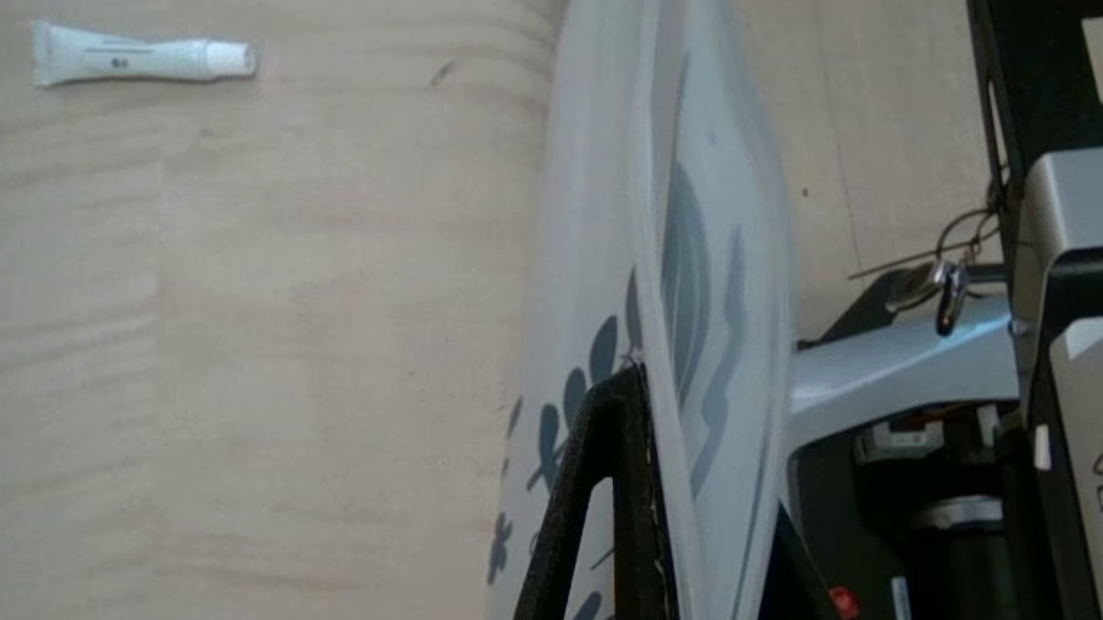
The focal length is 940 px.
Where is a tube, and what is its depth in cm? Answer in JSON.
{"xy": [74, 52], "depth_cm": 28.9}
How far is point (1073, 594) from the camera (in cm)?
43.5
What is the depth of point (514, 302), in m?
0.274
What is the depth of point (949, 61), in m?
1.163
